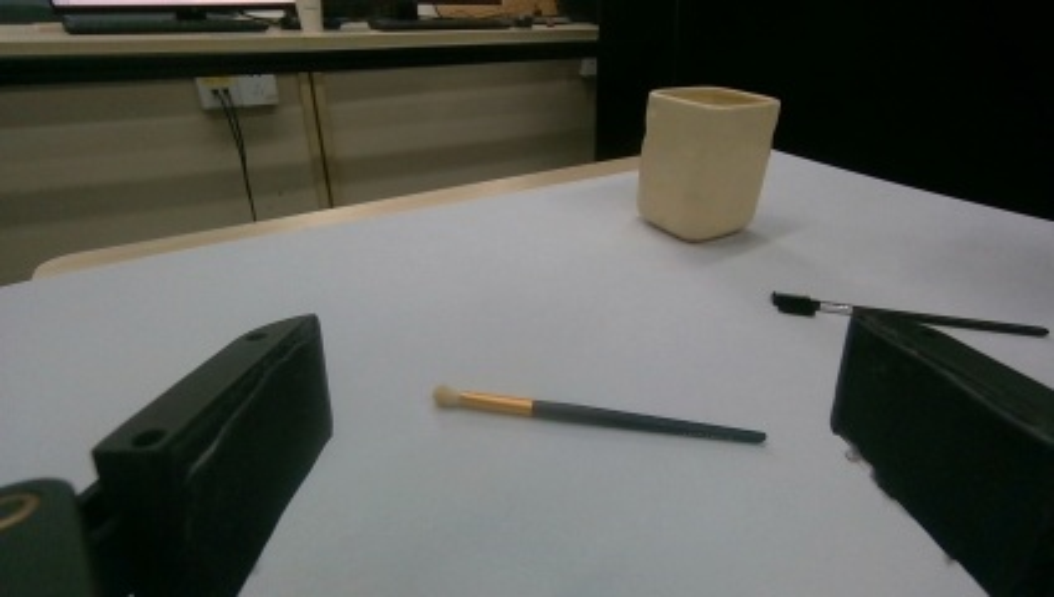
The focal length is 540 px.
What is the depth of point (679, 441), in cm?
25.0
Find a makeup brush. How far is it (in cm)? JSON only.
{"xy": [481, 401], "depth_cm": 26.3}
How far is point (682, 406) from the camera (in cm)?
27.2
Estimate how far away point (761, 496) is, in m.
0.22
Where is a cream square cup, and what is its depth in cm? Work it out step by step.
Pixel: (712, 123)
Edges: (641, 151), (763, 175)
Size in the image = sqrt((763 - 641)^2 + (175 - 151)^2) = 124 px
True size: about 9.9 cm
Distance = focal length * true size / size in the image = 540 * 9.9 / 124 = 43.1 cm
